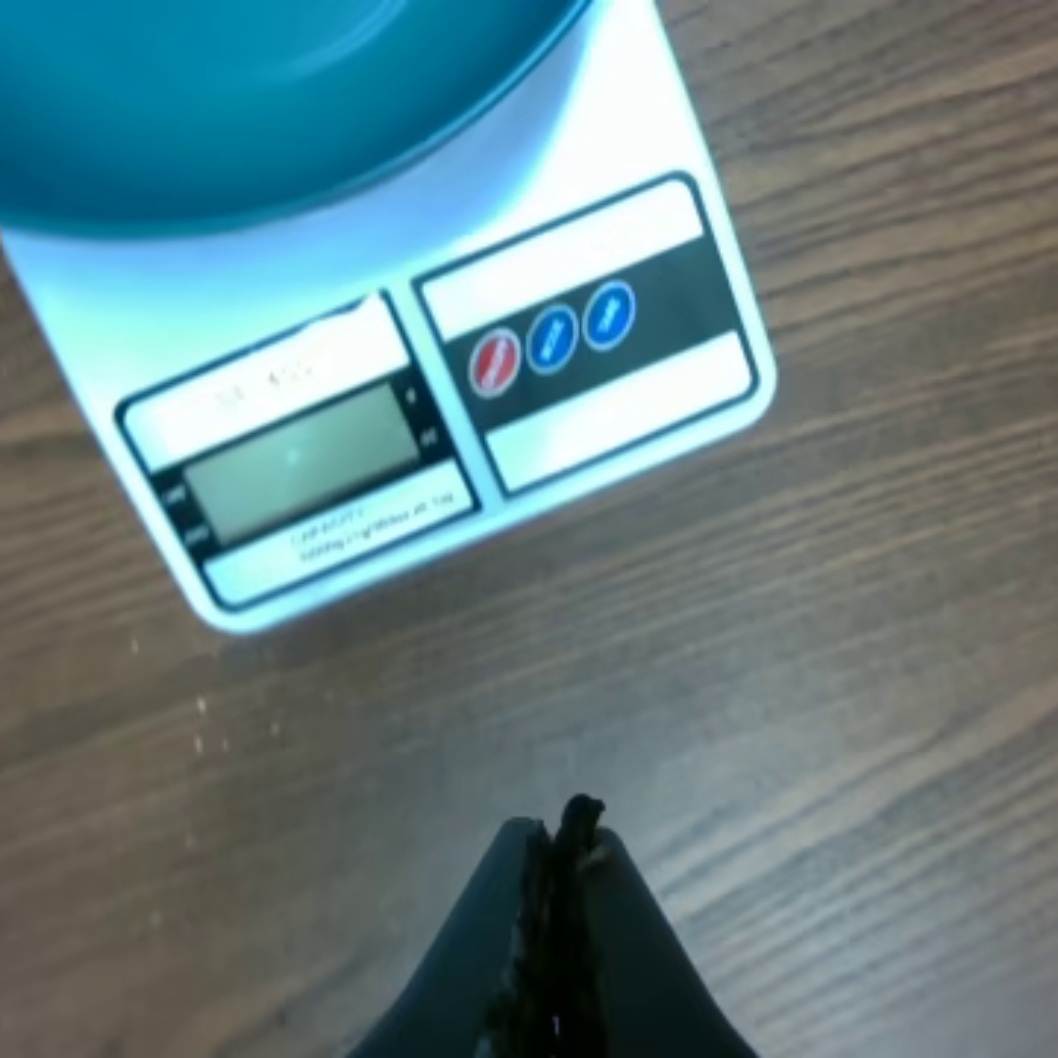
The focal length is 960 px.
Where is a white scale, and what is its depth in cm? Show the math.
Pixel: (374, 371)
Edge pixels: (100, 443), (725, 199)
Apparent size = √((725 - 100)² + (443 - 199)²) = 671 px
Actual size ≈ 15.2 cm
Depth = focal length × actual size / apparent size = 960 × 15.2 / 671 = 21.7 cm
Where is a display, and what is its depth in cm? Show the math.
Pixel: (342, 451)
Edge pixels: (201, 507), (404, 422)
Apparent size = √((404 - 201)² + (507 - 422)²) = 220 px
Actual size ≈ 5.1 cm
Depth = focal length × actual size / apparent size = 960 × 5.1 / 220 = 22.3 cm
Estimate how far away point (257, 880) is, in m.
0.257
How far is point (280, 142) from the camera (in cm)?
18.5
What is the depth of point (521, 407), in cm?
22.4
